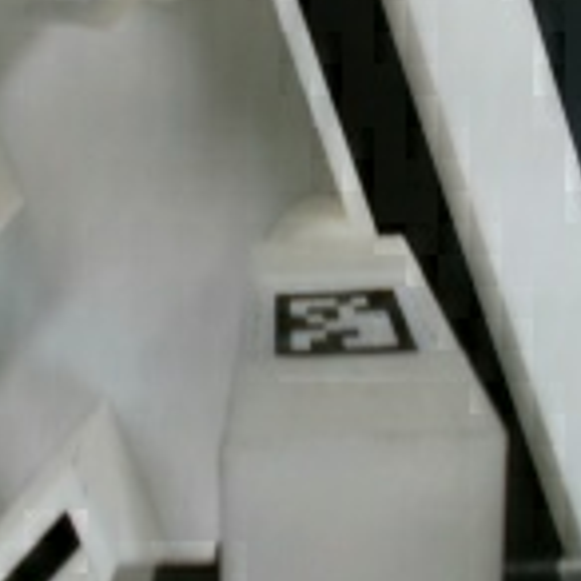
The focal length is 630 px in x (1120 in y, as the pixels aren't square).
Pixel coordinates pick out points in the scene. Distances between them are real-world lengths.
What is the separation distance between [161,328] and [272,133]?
0.126 feet

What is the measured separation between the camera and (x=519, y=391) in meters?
0.14

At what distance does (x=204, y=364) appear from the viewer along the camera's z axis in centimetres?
15.6

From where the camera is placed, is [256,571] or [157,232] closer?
[256,571]

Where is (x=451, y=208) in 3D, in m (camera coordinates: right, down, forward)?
(0.038, -0.011, 0.148)

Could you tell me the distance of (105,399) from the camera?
157 millimetres

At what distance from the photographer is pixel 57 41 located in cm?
14.7

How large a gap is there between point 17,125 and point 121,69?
0.03 meters

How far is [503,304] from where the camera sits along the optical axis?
0.417 feet

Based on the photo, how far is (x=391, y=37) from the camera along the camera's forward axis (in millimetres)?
150

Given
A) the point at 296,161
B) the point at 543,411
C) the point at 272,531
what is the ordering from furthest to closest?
the point at 296,161 → the point at 543,411 → the point at 272,531

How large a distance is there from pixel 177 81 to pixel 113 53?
1.5cm

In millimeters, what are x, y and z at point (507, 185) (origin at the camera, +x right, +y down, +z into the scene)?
(43, -12, 123)

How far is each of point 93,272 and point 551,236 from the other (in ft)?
0.34

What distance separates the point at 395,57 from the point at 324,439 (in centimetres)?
9.9

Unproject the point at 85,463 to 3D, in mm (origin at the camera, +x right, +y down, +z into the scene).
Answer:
(-43, 21, 136)

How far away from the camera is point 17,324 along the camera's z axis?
155mm

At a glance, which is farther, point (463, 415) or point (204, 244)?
point (204, 244)

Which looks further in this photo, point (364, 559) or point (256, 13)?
point (256, 13)

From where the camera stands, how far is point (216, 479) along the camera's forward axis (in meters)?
0.16

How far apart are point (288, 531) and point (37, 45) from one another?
0.369 feet

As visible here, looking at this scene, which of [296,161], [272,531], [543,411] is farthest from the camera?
[296,161]

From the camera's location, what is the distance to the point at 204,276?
0.15 m
